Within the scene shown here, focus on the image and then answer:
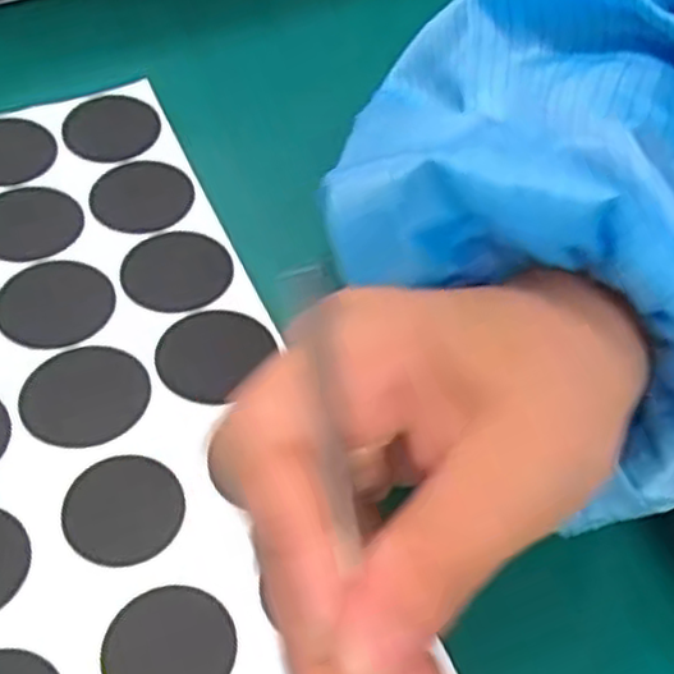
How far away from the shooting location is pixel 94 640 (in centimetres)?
20.7

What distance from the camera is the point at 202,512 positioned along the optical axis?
8.92 inches

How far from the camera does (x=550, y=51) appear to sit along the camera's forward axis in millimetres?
288

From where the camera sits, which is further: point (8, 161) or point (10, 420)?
point (8, 161)

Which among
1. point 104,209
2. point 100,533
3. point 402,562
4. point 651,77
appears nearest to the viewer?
point 402,562

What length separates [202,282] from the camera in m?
0.276

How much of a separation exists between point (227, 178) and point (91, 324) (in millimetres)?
81

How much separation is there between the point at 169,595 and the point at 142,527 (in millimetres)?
18

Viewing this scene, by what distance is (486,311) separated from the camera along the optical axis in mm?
186

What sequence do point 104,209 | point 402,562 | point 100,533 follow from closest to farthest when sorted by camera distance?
point 402,562, point 100,533, point 104,209

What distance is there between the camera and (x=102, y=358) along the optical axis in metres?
0.256

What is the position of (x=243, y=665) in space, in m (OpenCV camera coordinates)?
(-0.021, 0.072, 0.205)

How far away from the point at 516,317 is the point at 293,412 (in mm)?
58

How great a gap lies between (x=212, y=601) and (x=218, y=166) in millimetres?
159

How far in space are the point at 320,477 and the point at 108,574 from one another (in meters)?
0.085

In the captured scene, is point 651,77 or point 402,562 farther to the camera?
point 651,77

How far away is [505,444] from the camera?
172mm

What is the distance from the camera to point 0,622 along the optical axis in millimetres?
208

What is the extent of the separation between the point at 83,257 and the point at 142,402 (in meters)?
0.062

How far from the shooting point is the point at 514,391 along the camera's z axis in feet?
0.580

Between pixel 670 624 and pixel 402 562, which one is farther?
pixel 670 624

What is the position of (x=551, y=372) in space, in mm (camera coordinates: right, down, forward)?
(44, 7, 183)

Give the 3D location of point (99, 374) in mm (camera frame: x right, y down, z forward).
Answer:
(-67, 10, 252)
